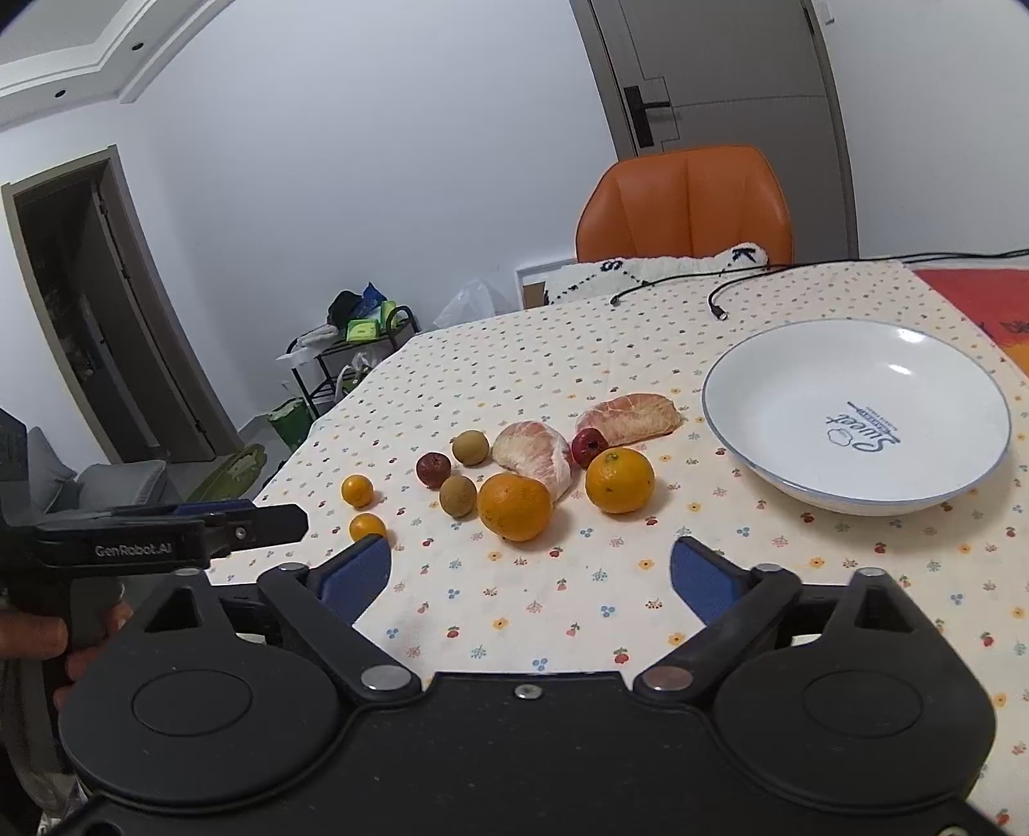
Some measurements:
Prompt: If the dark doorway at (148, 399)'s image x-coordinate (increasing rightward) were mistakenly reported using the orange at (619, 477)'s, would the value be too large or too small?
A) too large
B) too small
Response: A

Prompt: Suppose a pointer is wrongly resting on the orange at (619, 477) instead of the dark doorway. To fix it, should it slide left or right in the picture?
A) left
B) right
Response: A

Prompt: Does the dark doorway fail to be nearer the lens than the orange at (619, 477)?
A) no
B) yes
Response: B

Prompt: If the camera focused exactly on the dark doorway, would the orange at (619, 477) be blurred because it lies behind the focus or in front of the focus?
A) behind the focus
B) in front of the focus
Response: B

